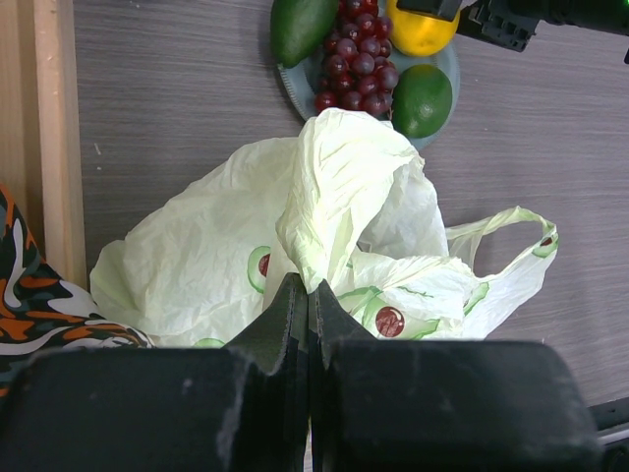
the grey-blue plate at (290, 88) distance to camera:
385 millimeters
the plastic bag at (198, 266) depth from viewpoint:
271 millimeters
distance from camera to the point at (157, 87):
365 millimeters
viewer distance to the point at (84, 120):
343 millimeters
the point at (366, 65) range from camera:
356 millimeters
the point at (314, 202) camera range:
145 millimeters
